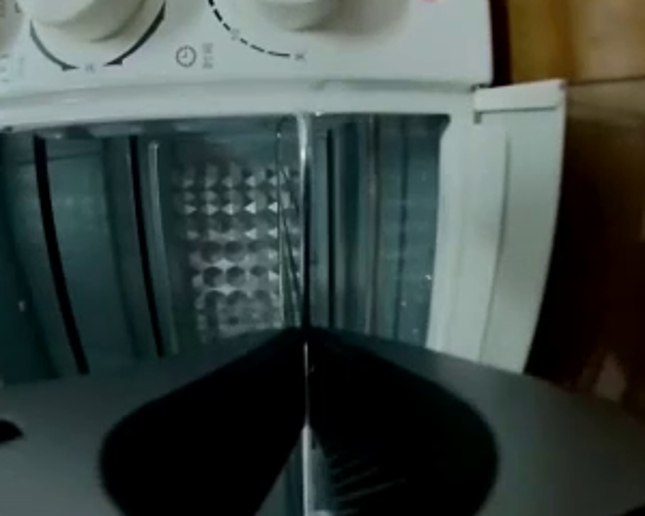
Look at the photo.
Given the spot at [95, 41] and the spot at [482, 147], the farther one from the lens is the spot at [482, 147].
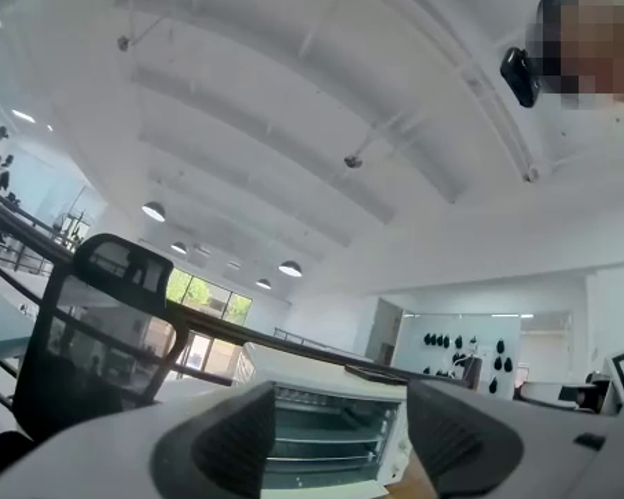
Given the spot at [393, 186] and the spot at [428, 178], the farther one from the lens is the spot at [393, 186].
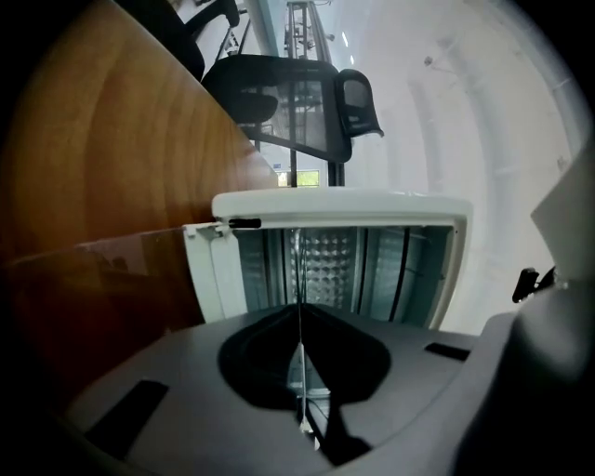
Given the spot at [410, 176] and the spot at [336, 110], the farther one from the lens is the spot at [410, 176].
